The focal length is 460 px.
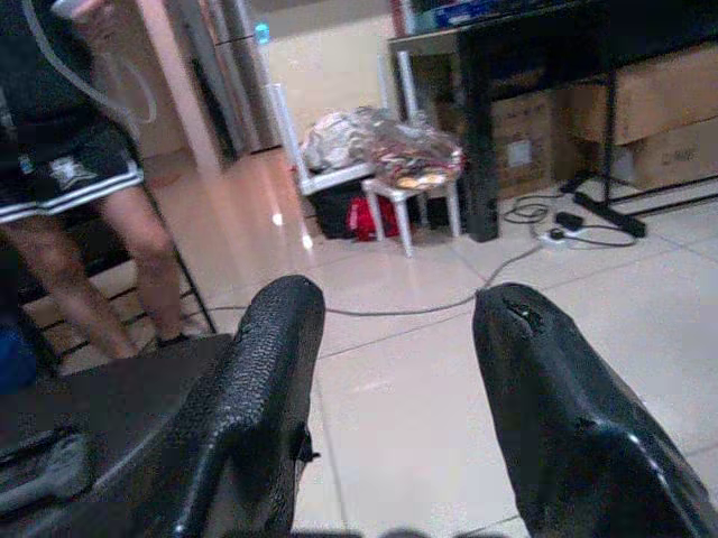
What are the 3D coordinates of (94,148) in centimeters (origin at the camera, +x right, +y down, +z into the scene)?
(-56.5, -25.2, 95.8)

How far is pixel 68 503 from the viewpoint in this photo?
21.91 inches

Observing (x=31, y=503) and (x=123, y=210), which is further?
(x=123, y=210)

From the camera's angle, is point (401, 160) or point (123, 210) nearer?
point (123, 210)

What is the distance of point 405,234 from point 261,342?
1504 millimetres

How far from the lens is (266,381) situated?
0.209 feet

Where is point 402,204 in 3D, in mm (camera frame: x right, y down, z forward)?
(124, -209, 1506)

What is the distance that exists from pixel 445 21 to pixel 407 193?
0.659m

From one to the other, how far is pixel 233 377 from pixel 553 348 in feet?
0.153

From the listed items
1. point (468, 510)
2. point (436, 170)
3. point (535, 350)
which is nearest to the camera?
point (535, 350)

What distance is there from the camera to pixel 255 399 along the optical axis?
6.1 cm

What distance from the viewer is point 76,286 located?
3.436ft

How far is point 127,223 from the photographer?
3.348ft

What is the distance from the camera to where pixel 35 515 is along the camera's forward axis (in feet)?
1.777

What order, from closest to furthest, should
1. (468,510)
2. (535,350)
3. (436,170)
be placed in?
(535,350), (468,510), (436,170)

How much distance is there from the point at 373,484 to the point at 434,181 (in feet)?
3.025

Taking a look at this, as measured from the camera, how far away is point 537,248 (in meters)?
1.467

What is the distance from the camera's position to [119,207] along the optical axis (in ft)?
3.293

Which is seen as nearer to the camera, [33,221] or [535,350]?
[535,350]

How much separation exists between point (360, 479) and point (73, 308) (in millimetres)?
749

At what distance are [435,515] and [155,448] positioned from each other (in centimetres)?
47.3

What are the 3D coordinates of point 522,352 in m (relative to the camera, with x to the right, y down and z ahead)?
(0.025, 0.013, 0.073)

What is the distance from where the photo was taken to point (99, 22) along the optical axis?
0.898 meters
